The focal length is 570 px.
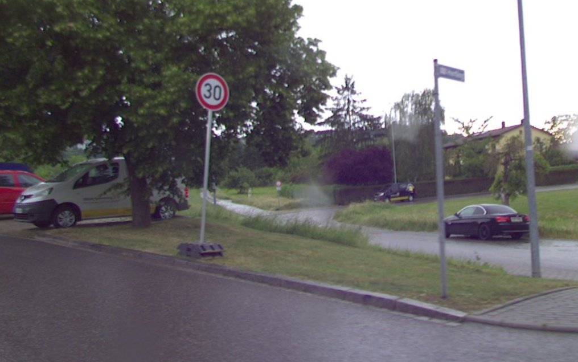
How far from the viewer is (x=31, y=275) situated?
11.0 meters

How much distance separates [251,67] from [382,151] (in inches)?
1893

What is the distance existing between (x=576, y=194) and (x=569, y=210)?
11126 millimetres

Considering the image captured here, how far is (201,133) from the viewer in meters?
11.7

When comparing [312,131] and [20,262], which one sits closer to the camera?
[20,262]

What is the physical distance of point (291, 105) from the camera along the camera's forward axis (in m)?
12.7

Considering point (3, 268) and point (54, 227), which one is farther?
point (54, 227)

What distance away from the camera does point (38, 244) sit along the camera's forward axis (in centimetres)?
1298

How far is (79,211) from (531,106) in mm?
11612

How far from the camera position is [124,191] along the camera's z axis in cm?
1634

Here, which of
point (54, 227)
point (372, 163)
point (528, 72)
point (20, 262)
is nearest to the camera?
point (528, 72)

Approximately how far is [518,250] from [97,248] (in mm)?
11861

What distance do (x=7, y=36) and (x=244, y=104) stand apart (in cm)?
408

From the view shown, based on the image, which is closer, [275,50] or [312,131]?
[275,50]

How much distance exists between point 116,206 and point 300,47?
675cm

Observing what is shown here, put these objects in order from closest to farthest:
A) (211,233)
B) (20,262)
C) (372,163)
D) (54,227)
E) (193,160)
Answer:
(20,262) < (193,160) < (211,233) < (54,227) < (372,163)

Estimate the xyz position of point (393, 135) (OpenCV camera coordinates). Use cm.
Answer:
(1205, -506, 6402)

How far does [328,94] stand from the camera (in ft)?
48.5

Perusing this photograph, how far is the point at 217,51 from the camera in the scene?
13638 millimetres

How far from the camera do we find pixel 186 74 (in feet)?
34.7

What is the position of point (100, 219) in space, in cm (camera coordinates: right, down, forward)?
(-489, 96, 1596)

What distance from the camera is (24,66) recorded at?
1240cm

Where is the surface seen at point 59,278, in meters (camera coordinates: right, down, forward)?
(-4.66, 1.94, 12.67)
